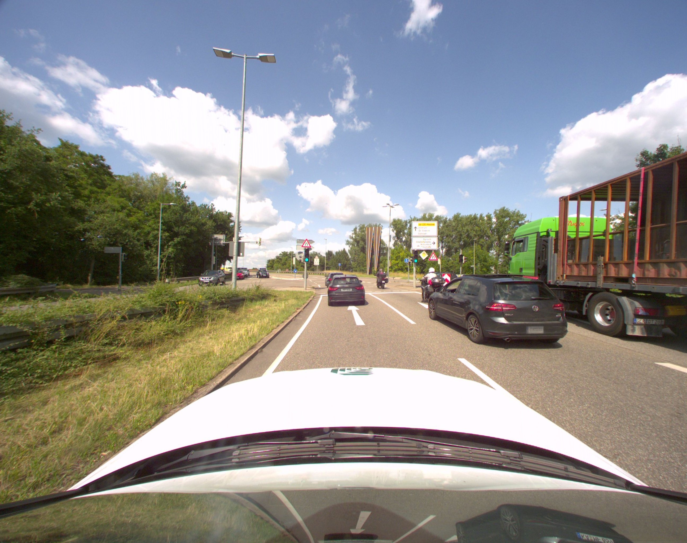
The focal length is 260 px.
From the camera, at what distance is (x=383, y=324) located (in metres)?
7.39

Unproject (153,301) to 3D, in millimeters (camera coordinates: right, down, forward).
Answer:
(-4140, 650, 5461)

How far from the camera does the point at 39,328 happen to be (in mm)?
3404

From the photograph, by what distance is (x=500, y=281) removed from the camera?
5.24 meters

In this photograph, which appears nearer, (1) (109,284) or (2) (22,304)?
(2) (22,304)

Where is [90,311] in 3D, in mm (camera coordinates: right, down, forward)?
(-4106, 650, 4100)

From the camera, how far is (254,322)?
7.18 m

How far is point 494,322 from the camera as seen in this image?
5002 millimetres

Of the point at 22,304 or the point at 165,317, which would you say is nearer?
the point at 22,304

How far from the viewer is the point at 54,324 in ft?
11.3

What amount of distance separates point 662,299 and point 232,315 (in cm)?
1073

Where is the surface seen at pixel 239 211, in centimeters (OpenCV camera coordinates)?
(-436, -232, 1028)

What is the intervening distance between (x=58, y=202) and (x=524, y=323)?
21612mm

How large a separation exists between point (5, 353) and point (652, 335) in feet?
35.3

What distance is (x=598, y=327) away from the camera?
6.58 m

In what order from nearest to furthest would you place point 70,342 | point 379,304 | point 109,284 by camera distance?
point 70,342 < point 379,304 < point 109,284

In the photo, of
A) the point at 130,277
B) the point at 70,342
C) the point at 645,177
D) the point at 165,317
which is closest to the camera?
the point at 70,342

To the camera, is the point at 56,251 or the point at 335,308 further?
the point at 56,251

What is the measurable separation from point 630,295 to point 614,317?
735 mm

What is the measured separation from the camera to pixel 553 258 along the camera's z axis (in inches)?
321

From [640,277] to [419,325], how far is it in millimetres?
4828

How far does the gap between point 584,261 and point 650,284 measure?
1.63 meters

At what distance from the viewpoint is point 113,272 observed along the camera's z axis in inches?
930
